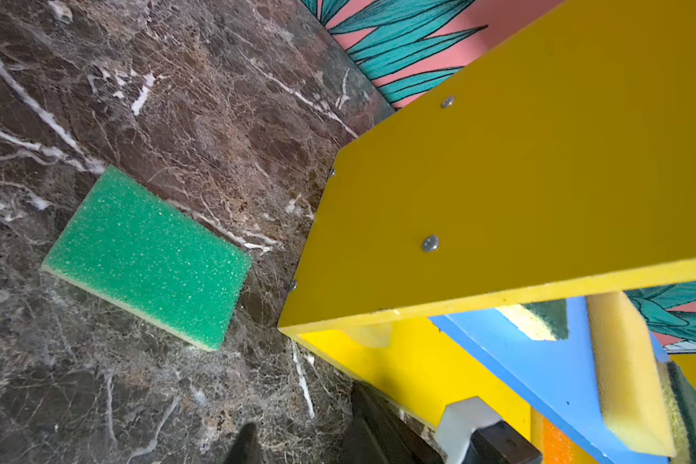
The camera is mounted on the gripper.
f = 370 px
- Which direction of camera yaw, left or right, would bring the blue board at (547,370) closer to the middle of the image? Format: JSON
- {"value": "right"}
- Suppose you trimmed away the right half of the picture. Would most of the blue board at (547,370) remain? Format: JSON
- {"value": "no"}
- On which side of the green sponge at (134,252), left or right as the camera sees it, should a brace go so it doesn't tip when the gripper pushes it sideways? Format: JSON
- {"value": "left"}
- From the camera's view, which way should the yellow sponge at (623,356) not be slid if it is meant to get closer to the green sponge at (134,252) sideways: left or right? Format: JSON
- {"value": "right"}
- Seen from the camera, would moving rightward make the gripper's sideways miss of the yellow sponge at (623,356) worse? Format: JSON
- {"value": "no"}
